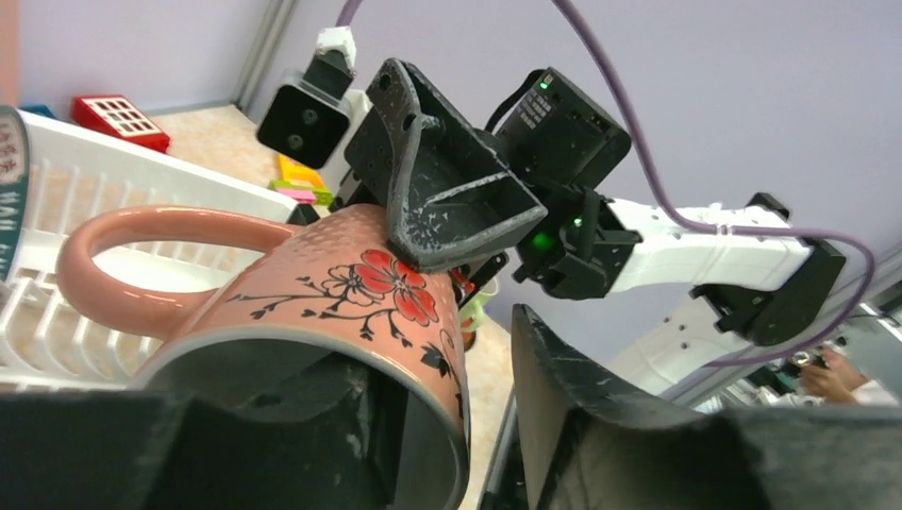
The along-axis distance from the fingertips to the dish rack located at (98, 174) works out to 24.7 cm.
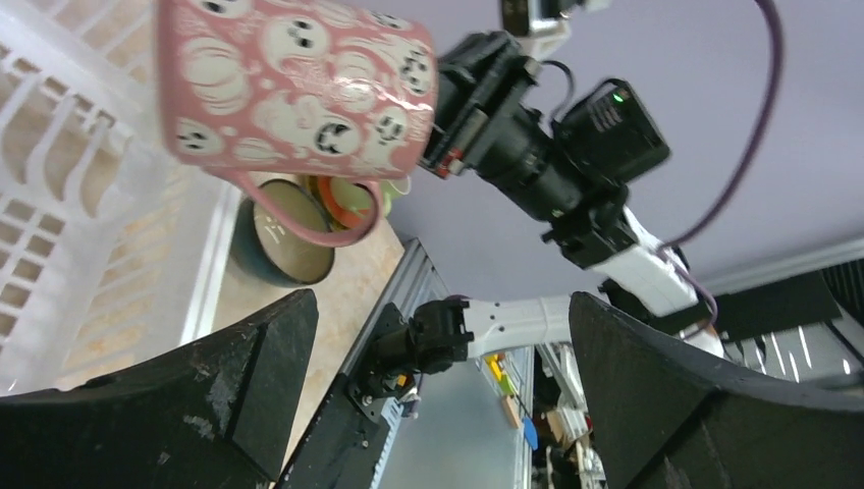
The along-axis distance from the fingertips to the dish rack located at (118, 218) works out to 15.5 cm.
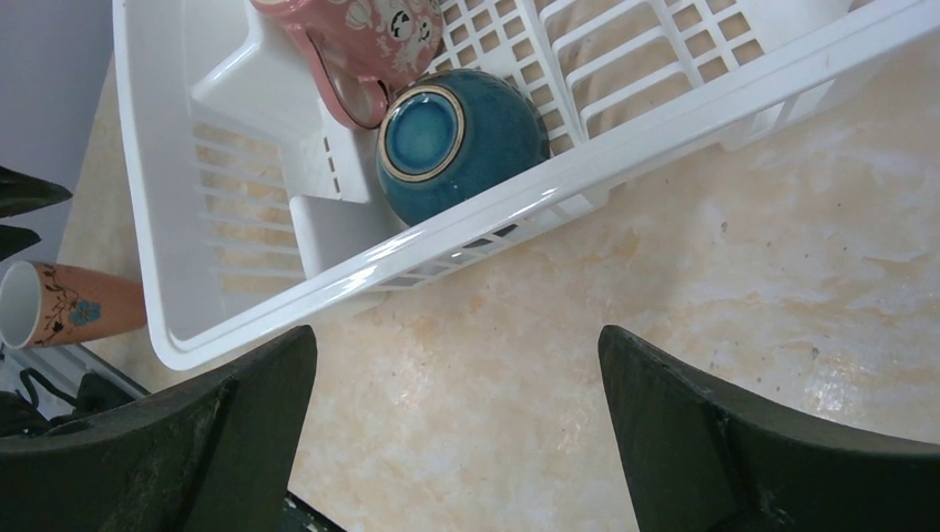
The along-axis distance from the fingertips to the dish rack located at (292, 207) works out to 13.8 cm.
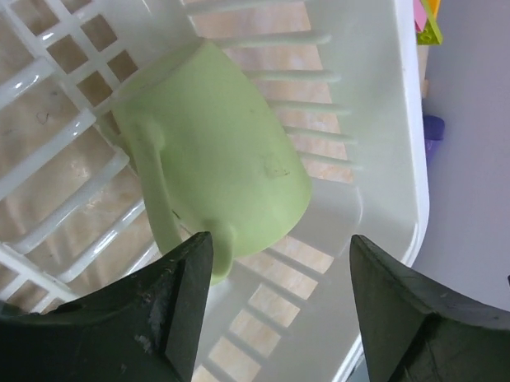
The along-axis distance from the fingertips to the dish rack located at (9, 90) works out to 2.7 cm.
